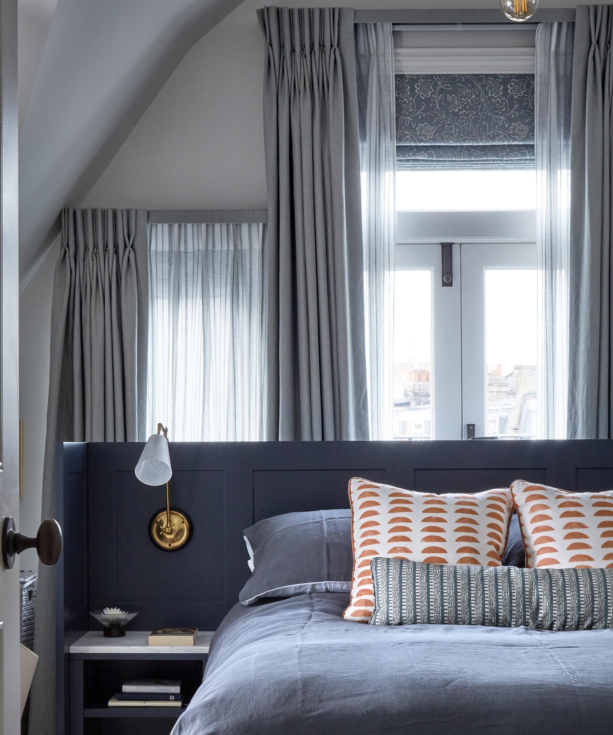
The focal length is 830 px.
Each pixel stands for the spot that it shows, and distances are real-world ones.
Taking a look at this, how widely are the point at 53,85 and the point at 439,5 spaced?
177 cm

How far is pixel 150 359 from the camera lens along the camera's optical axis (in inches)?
136

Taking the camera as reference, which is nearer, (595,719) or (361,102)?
(595,719)

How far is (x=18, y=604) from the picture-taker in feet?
3.88

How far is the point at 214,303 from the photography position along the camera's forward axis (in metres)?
3.46

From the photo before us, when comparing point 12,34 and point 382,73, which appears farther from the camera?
point 382,73

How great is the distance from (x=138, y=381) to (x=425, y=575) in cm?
152

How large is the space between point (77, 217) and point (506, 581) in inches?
86.5

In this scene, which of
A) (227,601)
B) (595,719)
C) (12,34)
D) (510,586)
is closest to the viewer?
(12,34)

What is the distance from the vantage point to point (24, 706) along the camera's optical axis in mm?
3150

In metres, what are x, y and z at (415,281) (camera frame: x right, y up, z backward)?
(0.47, 0.37, -3.57)

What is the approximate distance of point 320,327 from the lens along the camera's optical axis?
131 inches

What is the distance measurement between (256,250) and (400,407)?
0.89 meters

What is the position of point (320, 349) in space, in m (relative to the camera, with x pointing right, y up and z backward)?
(0.06, 0.07, -3.33)

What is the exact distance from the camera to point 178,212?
3473mm

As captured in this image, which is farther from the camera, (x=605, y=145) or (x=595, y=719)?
(x=605, y=145)

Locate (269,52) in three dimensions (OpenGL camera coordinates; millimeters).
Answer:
(-151, 1298, -3440)

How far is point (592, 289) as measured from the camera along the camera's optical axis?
3.35 m

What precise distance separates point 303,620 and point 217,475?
3.41 ft

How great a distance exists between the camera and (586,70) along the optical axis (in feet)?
11.2

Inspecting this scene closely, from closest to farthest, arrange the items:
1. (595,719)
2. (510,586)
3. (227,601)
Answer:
(595,719) → (510,586) → (227,601)

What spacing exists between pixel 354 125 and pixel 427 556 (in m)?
1.79

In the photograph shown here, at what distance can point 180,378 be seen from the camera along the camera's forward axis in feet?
11.2
